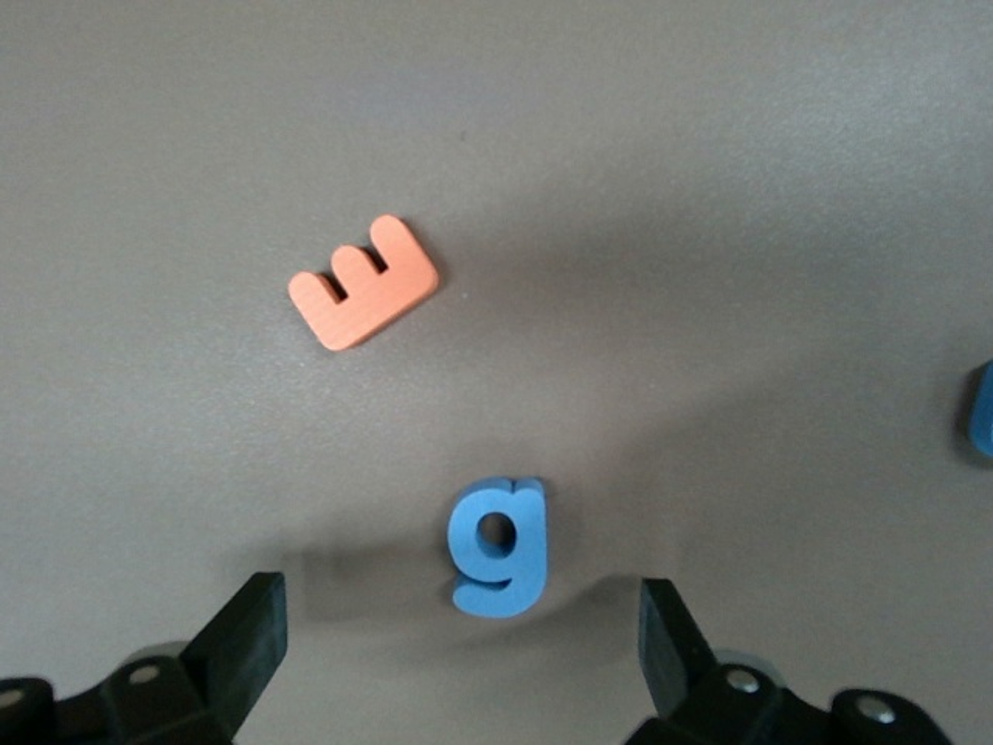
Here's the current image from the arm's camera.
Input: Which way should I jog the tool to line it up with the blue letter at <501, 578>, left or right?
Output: Right.
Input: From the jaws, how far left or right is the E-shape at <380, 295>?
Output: 1.8cm left.
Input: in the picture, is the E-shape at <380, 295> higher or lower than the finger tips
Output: Higher.
